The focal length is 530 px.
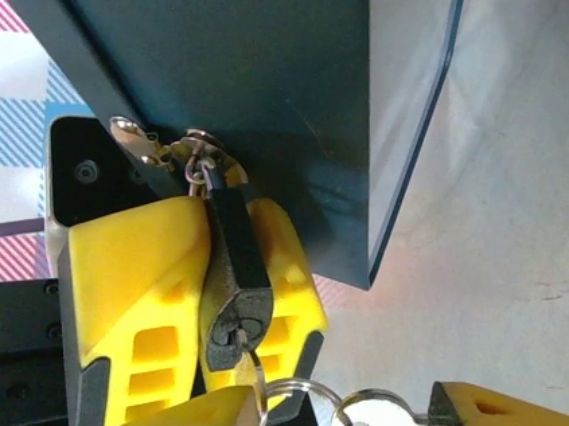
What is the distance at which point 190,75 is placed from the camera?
0.365 ft

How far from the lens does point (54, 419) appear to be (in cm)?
16.1

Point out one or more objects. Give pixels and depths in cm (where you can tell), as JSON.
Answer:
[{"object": "padlock", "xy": [238, 293], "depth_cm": 10.5}, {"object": "key ring", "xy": [301, 421]}, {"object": "tin", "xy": [248, 24], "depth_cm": 9.1}]

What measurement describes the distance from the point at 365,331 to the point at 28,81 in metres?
0.578

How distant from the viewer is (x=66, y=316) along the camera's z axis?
125mm

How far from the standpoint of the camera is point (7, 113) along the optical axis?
711 millimetres

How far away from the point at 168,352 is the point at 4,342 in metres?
0.071

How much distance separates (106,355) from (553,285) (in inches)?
5.06

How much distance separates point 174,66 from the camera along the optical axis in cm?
11.1

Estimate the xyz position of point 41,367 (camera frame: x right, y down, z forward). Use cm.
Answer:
(-7.2, 4.6, 16.4)

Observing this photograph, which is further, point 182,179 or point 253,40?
point 182,179

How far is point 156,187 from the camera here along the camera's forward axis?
6.38 inches

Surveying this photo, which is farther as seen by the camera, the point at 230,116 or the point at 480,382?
the point at 480,382

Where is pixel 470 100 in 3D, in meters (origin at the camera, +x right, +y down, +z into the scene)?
(0.080, -0.049, 0.222)

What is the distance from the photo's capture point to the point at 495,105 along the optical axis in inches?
7.83

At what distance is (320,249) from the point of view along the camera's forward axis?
0.167 meters

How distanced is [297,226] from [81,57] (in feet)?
0.238
